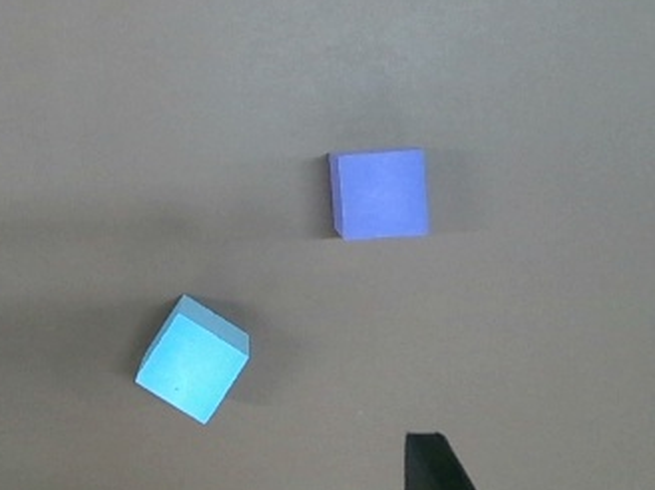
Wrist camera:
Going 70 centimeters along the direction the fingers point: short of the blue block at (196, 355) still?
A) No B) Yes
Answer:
A) No
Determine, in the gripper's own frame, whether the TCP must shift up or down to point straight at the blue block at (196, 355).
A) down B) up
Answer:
A) down
